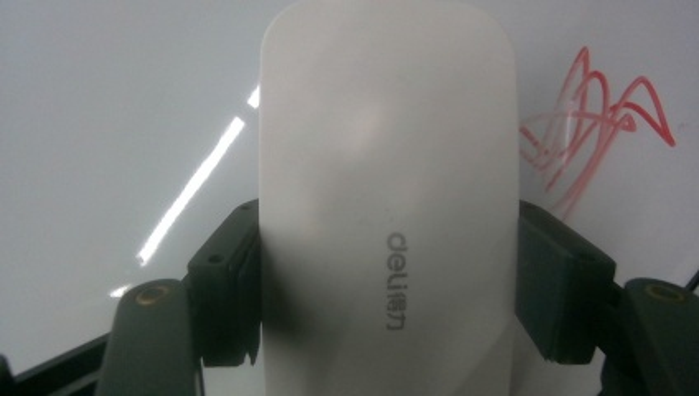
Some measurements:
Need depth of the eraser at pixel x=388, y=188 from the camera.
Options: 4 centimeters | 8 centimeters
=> 8 centimeters
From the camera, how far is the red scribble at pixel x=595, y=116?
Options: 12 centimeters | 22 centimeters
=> 12 centimeters
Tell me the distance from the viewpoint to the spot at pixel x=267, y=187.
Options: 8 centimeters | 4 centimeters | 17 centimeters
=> 8 centimeters
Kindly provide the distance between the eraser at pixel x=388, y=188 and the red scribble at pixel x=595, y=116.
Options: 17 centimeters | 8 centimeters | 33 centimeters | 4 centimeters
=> 8 centimeters
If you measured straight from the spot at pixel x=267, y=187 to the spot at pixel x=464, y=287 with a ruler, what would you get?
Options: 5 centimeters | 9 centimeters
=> 5 centimeters
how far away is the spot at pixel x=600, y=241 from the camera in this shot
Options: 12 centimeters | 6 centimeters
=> 12 centimeters
